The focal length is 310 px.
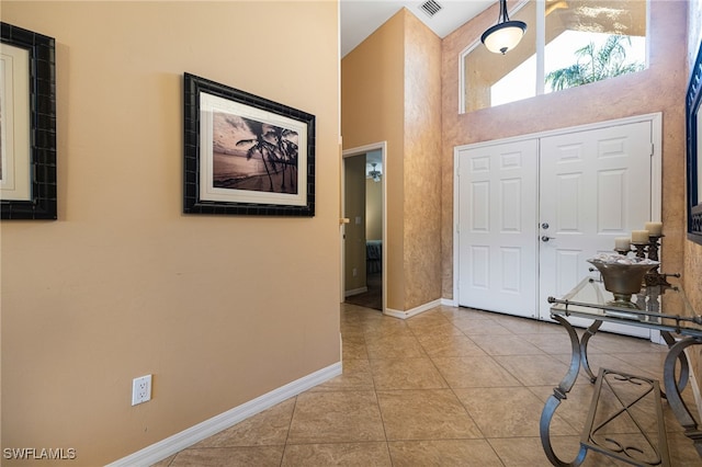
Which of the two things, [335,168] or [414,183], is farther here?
[414,183]

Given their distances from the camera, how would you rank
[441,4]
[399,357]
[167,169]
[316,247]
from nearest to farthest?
[167,169] < [316,247] < [399,357] < [441,4]

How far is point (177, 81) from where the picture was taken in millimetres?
1465

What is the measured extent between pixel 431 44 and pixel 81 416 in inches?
185

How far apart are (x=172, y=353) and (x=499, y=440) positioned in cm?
166

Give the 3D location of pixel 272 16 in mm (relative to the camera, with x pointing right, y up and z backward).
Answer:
(-465, 1283, -1840)

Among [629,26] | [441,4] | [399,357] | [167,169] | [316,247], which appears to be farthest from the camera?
[441,4]

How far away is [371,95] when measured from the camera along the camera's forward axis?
3.90 meters

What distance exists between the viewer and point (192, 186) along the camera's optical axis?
4.95 feet

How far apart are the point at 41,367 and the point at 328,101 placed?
2013mm

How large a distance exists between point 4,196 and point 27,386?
69cm

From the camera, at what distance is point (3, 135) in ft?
3.50

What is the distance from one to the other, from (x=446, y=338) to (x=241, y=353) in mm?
1993

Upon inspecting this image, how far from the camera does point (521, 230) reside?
3559 millimetres

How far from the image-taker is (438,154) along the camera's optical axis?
4.14 metres

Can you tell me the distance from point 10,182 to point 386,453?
1.87 meters

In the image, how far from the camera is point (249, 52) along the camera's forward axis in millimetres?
1742

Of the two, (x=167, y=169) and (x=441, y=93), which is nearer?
(x=167, y=169)

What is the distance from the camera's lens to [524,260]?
11.6 feet

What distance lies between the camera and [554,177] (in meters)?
3.33

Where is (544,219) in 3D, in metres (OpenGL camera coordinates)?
(2.12, 0.15, -3.40)

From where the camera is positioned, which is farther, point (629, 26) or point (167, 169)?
point (629, 26)

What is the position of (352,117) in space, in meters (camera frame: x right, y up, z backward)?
(0.02, 1.53, -4.11)
